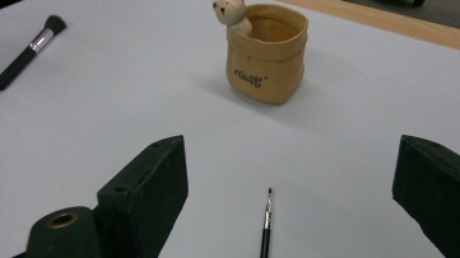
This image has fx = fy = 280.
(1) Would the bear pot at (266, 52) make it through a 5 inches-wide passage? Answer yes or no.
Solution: yes
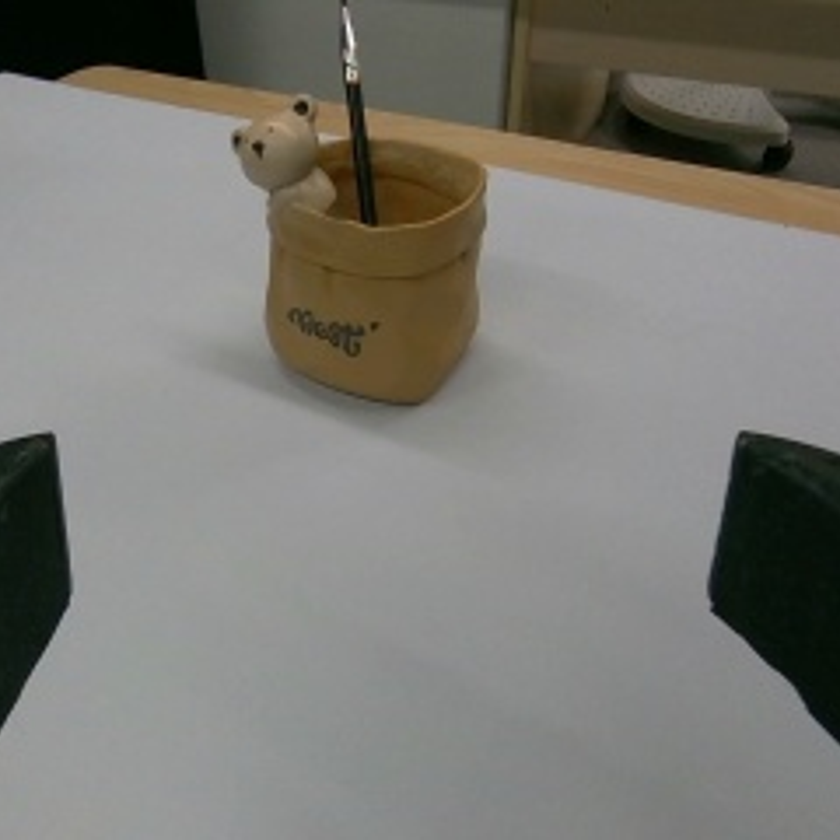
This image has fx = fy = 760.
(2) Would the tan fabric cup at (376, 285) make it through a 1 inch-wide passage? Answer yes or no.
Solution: no
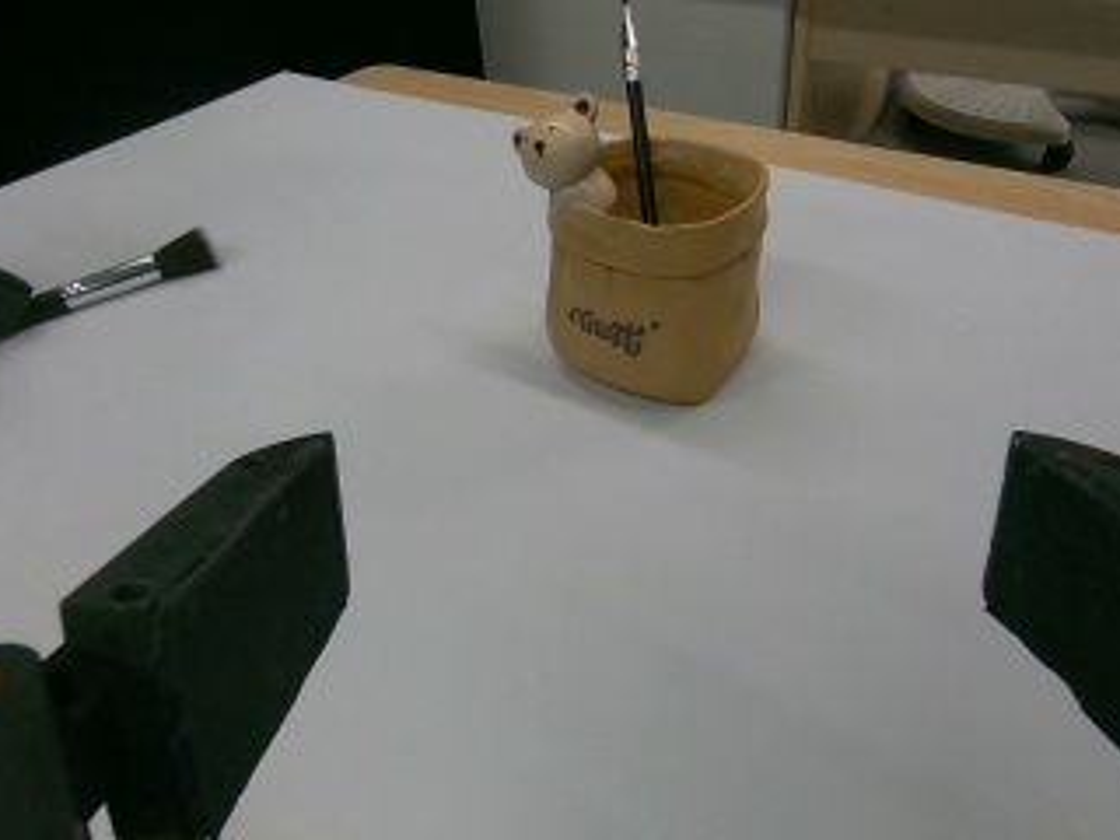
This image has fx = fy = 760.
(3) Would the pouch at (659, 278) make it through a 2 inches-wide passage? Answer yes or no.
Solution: no
